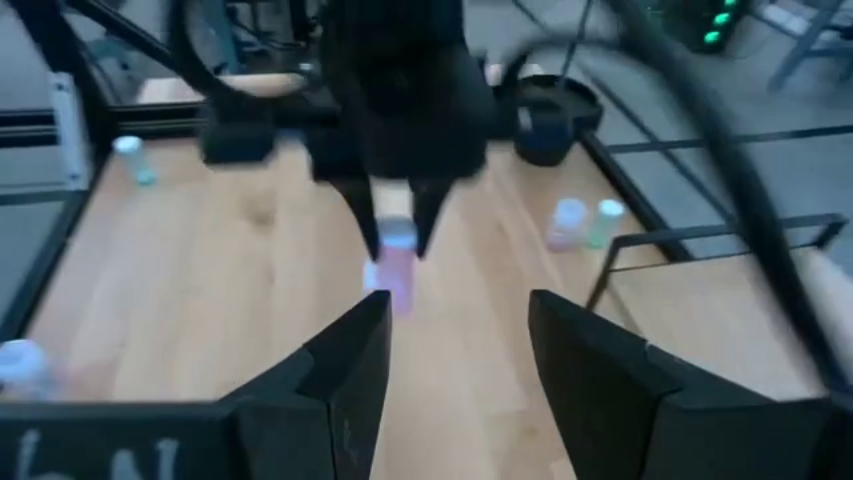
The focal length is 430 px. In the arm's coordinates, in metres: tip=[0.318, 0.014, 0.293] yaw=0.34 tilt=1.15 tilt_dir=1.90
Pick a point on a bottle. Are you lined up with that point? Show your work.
Bottle: at (564, 238)
Going straight down, the gripper lands: below the picture
Error right in the picture ≈ 0.166 m
Error up in the picture ≈ 0.309 m
Picture right, in the arm's axes = (cos(yaw), sin(yaw)) = (cos(0.34), sin(0.34)) = (0.943, 0.333)
Picture up, in the arm's axes = (-sin(yaw), cos(yaw)) = (-0.333, 0.943)
Move = error right · picture right + error up · picture up = 0.166 · (0.943, 0.333) + 0.309 · (-0.333, 0.943) = (0.054, 0.347) m
Target = tip + move = (0.318, 0.014) + (0.054, 0.347) = (0.372, 0.361) m
Distance to move = √(0.054² + 0.347²) = 0.351 m
Lined up (within 0.02 m)? 0.351 ≥ 0.02, so no
